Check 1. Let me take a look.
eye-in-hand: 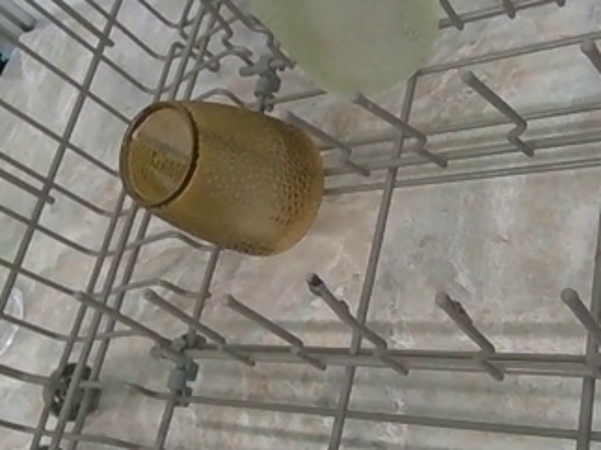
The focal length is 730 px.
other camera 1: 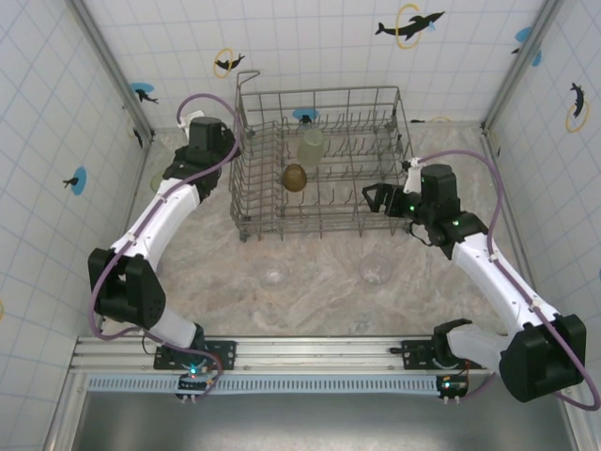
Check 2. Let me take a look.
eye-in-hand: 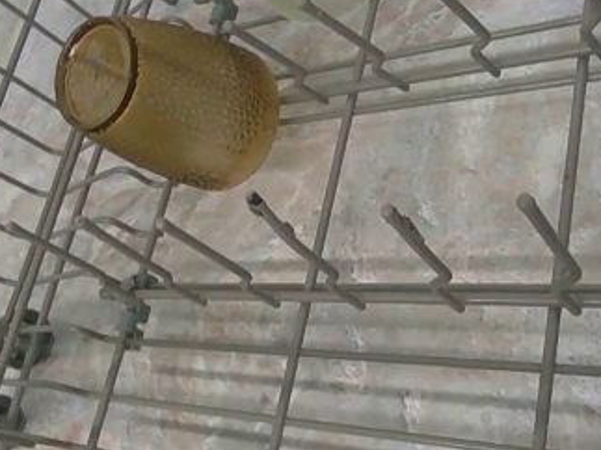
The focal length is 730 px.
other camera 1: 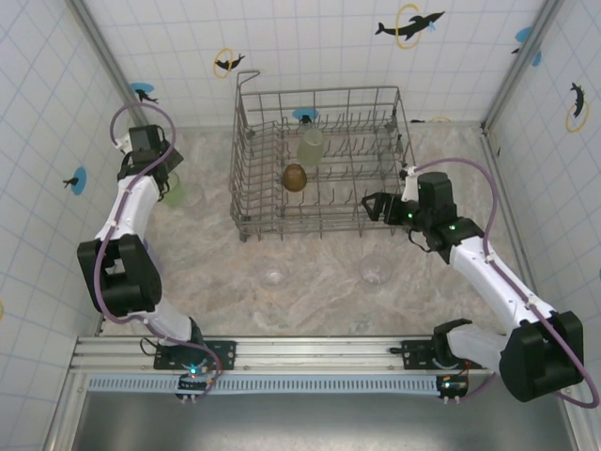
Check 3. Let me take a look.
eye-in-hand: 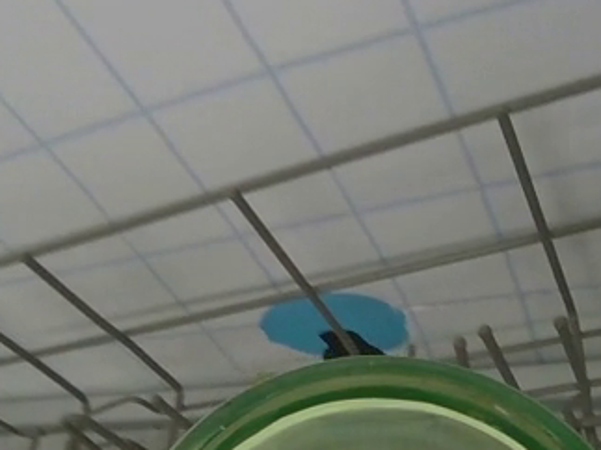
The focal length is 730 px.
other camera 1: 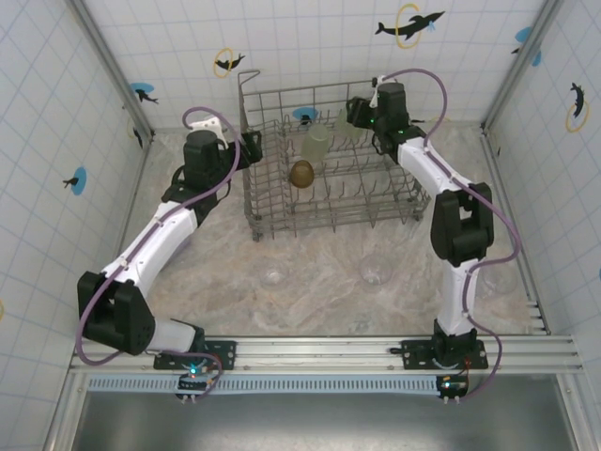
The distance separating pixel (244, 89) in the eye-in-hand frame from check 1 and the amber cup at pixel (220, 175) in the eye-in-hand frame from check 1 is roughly 8.6 inches.
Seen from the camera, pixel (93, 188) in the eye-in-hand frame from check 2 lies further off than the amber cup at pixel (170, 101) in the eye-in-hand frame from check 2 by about 7.5 inches.
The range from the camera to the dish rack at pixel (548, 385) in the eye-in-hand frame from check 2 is 9.3 inches.
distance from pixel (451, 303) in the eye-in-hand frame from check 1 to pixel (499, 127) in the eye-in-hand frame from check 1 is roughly 4.5 inches
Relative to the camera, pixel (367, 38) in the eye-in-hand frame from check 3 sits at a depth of 10.4 inches.
